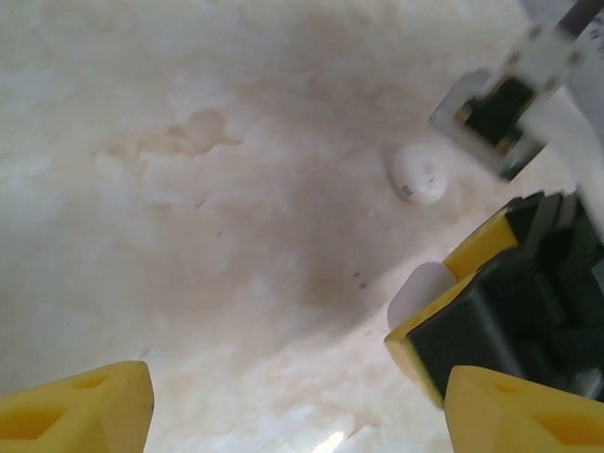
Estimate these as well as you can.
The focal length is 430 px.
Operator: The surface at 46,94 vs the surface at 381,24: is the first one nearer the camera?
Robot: yep
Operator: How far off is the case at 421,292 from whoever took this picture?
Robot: about 22.9 centimetres
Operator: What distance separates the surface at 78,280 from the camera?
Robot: about 18.8 centimetres
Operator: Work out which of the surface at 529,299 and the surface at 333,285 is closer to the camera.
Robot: the surface at 529,299
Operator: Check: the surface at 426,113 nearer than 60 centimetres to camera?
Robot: yep
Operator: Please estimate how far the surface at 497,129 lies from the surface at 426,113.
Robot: about 24.9 centimetres
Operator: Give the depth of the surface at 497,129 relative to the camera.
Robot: about 15.3 centimetres
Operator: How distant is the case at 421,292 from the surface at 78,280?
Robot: about 16.9 centimetres
